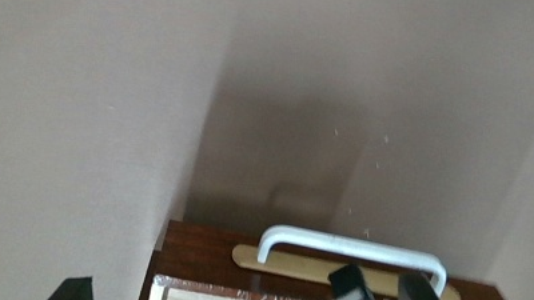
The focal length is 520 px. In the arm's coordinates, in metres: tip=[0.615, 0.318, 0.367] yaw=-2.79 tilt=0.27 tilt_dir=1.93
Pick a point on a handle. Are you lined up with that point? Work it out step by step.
Handle: pixel (347, 244)
Where the gripper would land: (265, 17)
Error right in the picture ≈ 0.068 m
Error up in the picture ≈ -0.163 m
Picture right, in the arm's axes = (cos(yaw), sin(yaw)) = (cos(-2.79), sin(-2.79)) = (-0.939, -0.344)
Picture up, in the arm's axes = (-sin(yaw), cos(yaw)) = (0.344, -0.939)
Move = error right · picture right + error up · picture up = 0.068 · (-0.939, -0.344) + (-0.163) · (0.344, -0.939) = (-0.120, 0.130) m
New position = tip + move = (0.615, 0.318) + (-0.120, 0.130) = (0.495, 0.448) m
Length of the move = √((-0.120)² + 0.130²) = 0.177 m
Lined up (within 0.02 m)? 0.177 ≥ 0.02, so no
